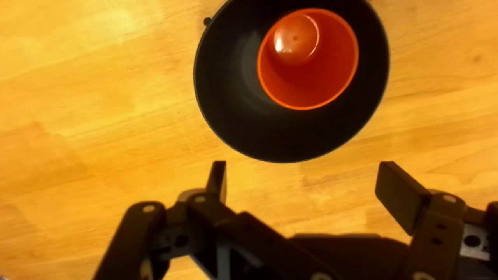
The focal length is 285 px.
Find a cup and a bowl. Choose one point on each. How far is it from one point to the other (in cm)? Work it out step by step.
Cup: pixel (311, 78), depth ~ 28.9 cm
Bowl: pixel (279, 136), depth ~ 32.9 cm
Difference across the image ~ 6.5 cm
Depth difference = 32.9 - 28.9 = 4.0 cm
Straight-line distance = sqrt(difference across the image**2 + depth difference**2) = sqrt(6.5**2 + 4.0**2) = 7.6 cm
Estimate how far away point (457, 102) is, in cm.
33.9
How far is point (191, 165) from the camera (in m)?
0.397
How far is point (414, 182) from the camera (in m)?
0.131
